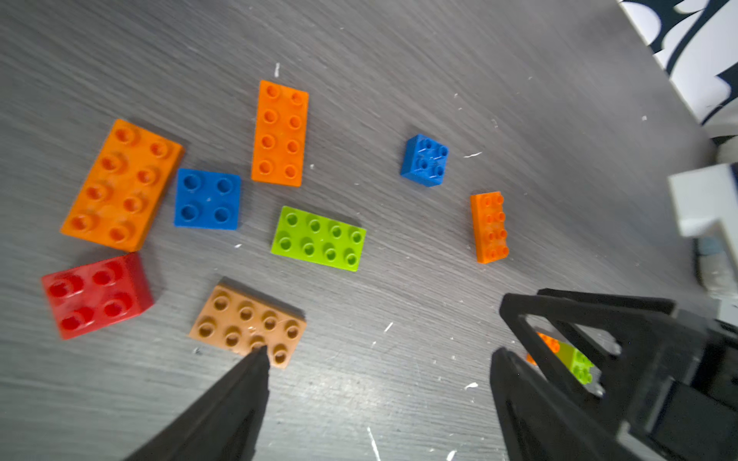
- If I exchange the positions of the lime oblong brick located at (316, 239) and the orange oblong brick located at (488, 216), which way does the lime oblong brick located at (316, 239) travel in this photo, left or right?
- right
- Turn the picture upside down. Is the orange oblong brick located at (488, 216) now to the right or left of the lime oblong brick located at (316, 239)?
- left
